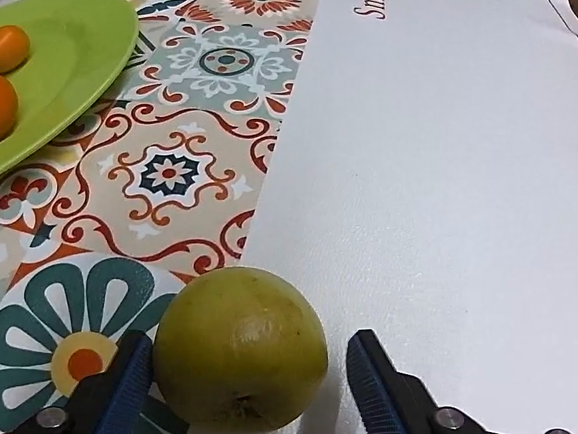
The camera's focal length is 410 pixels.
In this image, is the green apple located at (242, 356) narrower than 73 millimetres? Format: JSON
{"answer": true}

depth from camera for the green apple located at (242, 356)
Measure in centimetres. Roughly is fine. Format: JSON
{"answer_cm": 9}

